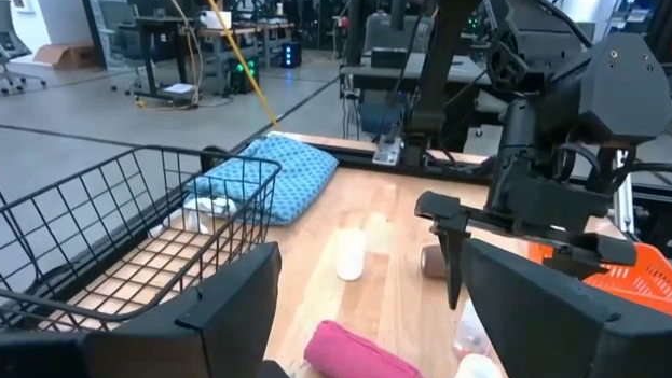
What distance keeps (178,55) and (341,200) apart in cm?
454.3

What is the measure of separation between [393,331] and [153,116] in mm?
4149

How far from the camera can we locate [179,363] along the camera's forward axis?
0.171ft

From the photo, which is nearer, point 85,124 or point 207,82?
point 85,124

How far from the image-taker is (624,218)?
1.931 feet

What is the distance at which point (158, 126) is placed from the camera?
3600mm

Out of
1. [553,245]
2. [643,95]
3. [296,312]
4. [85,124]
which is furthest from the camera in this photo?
[85,124]

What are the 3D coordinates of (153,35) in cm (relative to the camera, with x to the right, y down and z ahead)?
(-207.8, -175.9, 398.4)

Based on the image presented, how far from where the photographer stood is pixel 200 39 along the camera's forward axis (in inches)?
180.81

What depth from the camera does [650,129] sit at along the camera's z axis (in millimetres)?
232

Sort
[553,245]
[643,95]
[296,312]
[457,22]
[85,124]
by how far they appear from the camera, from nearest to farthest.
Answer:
[643,95], [553,245], [296,312], [457,22], [85,124]

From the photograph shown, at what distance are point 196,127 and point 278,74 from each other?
224.0cm

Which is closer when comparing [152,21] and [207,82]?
[152,21]

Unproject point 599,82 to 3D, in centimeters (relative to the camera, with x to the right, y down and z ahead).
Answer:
(18.2, -7.4, 23.8)

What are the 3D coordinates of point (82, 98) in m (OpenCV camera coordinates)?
(-3.169, -1.133, 4.365)

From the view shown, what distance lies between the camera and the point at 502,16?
36.4 centimetres

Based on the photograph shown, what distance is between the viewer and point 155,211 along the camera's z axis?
0.541 m

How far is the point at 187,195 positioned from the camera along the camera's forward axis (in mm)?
580

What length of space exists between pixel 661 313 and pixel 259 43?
5.799 meters

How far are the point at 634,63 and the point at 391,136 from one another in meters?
0.616

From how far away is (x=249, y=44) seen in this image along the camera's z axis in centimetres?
491.8

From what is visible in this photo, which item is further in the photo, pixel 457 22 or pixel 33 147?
pixel 33 147

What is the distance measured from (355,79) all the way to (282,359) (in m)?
0.990
